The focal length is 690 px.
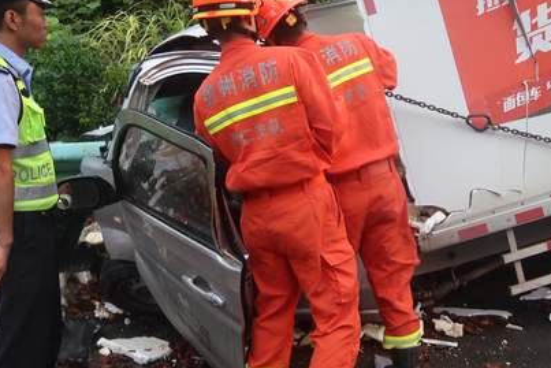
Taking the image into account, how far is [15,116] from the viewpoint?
274 cm

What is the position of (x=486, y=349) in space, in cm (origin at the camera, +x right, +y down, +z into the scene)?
(115, 90, 371)

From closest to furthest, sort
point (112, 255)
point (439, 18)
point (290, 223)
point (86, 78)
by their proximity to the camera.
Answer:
point (290, 223) < point (439, 18) < point (112, 255) < point (86, 78)

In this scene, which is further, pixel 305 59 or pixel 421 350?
pixel 421 350

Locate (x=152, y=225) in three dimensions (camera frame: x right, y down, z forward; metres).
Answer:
(-0.60, 0.20, 3.44)

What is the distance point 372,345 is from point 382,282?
74 cm

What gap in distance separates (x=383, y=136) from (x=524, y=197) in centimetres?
98

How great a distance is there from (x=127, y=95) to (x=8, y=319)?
1.50 m

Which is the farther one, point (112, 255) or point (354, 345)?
point (112, 255)

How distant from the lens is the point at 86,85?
5988mm

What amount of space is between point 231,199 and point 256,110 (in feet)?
2.19

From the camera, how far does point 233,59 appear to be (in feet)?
9.36

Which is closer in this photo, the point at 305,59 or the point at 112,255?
the point at 305,59

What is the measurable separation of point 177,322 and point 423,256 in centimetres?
134

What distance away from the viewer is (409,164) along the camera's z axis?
3.58m

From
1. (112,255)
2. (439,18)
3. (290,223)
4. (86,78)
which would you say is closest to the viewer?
(290,223)

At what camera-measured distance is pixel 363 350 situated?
3.83 meters

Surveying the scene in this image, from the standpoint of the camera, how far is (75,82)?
5978mm

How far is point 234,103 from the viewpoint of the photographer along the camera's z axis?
2.81 m

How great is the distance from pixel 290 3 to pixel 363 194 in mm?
945

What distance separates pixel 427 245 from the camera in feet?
11.6

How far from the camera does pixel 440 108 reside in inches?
138

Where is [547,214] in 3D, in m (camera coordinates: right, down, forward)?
(1.45, 0.16, 3.58)
